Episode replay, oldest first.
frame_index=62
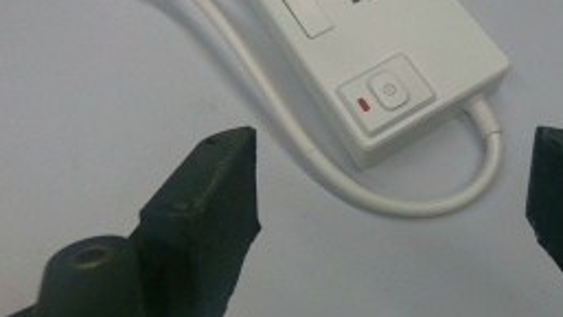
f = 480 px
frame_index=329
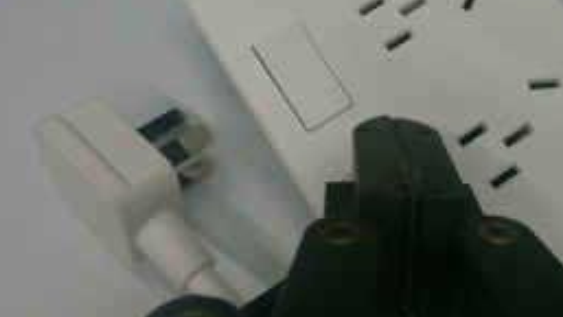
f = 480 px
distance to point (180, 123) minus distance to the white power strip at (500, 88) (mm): 32
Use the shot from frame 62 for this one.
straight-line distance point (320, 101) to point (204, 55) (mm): 71
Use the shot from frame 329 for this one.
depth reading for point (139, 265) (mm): 145
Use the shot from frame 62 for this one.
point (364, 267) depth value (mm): 211
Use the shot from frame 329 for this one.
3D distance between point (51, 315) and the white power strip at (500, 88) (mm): 138
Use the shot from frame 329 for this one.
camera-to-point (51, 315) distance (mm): 146
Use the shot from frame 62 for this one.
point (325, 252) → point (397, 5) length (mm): 126
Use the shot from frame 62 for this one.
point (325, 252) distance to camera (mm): 215
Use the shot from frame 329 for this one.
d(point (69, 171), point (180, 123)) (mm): 34
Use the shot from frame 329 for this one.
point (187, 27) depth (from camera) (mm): 165
